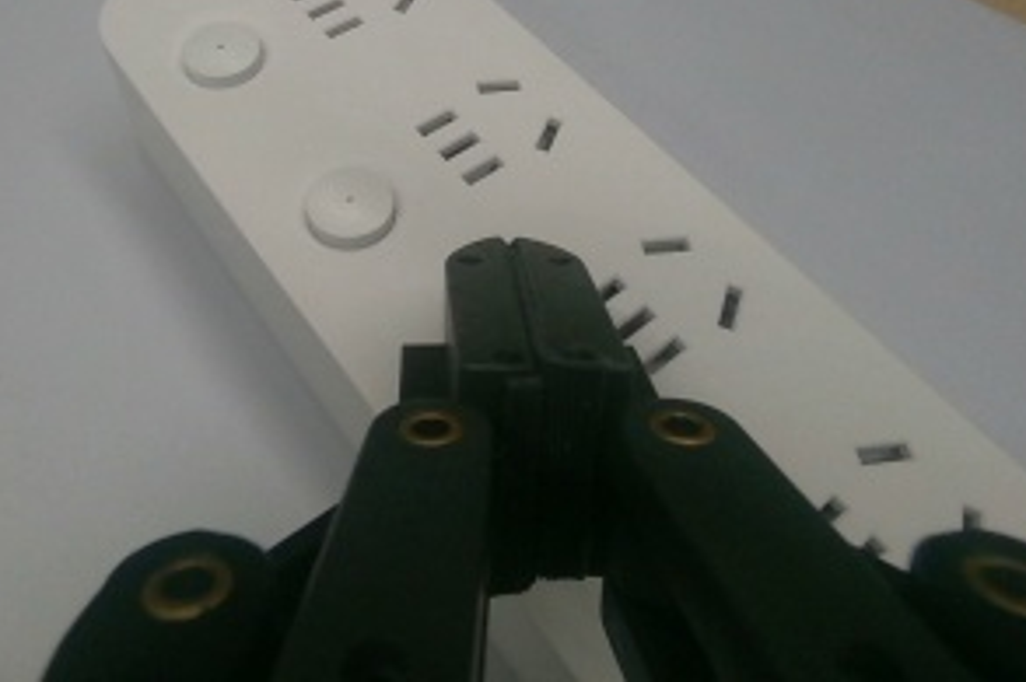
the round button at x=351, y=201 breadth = 1.4 centimeters
